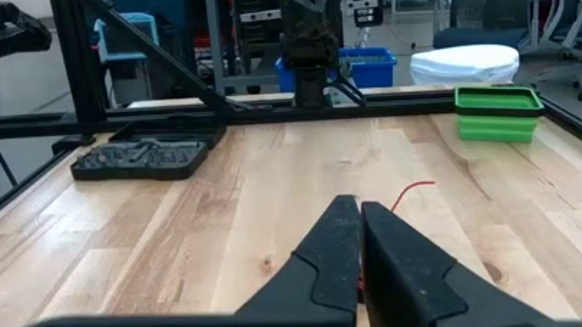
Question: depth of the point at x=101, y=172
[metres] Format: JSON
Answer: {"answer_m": 0.59}

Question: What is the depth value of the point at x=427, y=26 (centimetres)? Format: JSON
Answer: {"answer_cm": 480}

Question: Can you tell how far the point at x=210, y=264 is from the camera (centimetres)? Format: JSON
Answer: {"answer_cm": 42}

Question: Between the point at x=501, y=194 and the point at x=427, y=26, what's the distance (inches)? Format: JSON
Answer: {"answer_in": 186}

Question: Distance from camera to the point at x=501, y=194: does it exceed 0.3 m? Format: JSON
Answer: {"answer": true}

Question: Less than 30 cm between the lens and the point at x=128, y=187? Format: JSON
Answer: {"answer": false}

